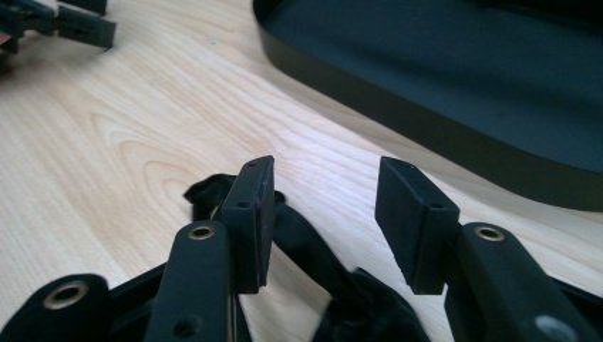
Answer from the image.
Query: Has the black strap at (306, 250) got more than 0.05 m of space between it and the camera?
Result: yes
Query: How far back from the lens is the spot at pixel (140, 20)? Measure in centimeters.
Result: 29.7 cm, roughly.
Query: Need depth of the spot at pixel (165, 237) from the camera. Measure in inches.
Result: 6.4 in, roughly.
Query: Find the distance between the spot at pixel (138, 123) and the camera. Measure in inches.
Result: Estimated at 8.5 in.
